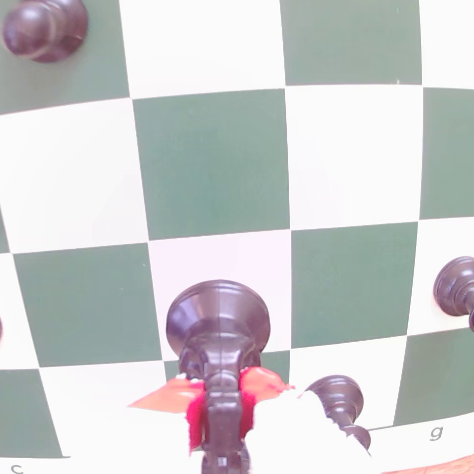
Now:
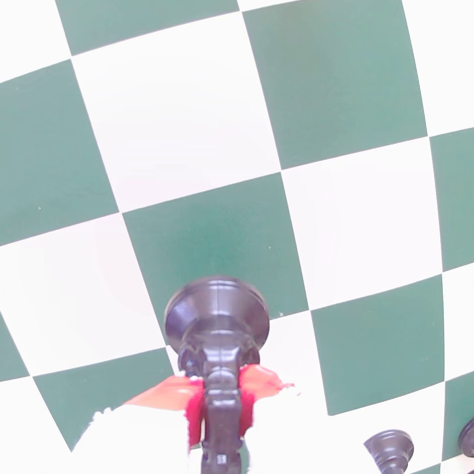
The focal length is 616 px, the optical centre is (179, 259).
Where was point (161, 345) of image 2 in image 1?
[278, 91]
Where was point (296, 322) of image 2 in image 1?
[406, 100]
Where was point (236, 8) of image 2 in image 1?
out of view
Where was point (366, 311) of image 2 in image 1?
[465, 109]
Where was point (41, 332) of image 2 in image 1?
[157, 52]
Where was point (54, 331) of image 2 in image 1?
[172, 53]
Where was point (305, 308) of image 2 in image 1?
[416, 88]
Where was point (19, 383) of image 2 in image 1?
[111, 112]
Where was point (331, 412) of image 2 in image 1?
[419, 218]
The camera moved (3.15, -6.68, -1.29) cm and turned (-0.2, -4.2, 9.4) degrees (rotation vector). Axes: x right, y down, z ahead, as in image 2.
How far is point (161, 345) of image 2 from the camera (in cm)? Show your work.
Match in image 1: (278, 91)
Lens distortion: too large to triangulate
Estimated depth ≈ 15.2 cm
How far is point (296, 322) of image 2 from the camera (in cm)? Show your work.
Match in image 1: (406, 100)
Lens distortion: too large to triangulate
Estimated depth ≈ 15.0 cm
